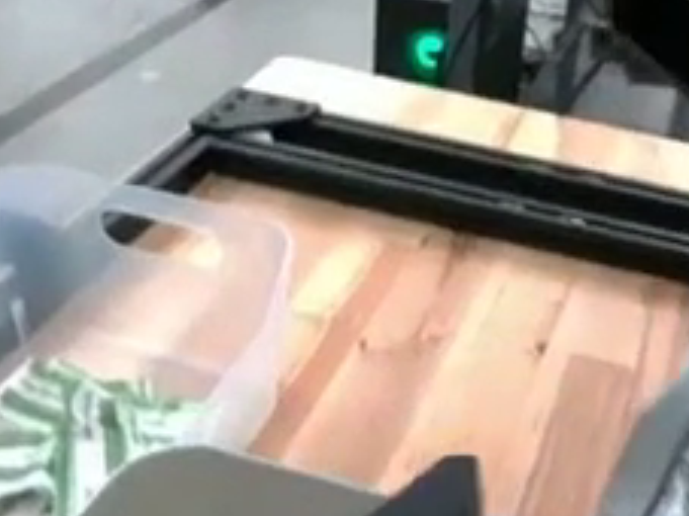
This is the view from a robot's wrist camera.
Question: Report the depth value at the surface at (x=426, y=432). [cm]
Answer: That's 43.8 cm.

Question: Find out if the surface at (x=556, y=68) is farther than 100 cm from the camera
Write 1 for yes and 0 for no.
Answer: 1

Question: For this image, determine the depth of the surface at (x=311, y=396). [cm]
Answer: The depth is 46.0 cm.

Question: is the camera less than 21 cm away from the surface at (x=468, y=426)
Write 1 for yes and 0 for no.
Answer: 0

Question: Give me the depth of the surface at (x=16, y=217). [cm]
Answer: Maybe 48.4 cm.

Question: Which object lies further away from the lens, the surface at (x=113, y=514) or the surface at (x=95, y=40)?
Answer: The surface at (x=95, y=40) is the farther one.

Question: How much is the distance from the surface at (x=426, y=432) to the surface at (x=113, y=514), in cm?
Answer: The distance is about 17.1 cm.

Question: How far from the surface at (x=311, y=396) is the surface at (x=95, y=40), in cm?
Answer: About 276.0 cm, straight-line.

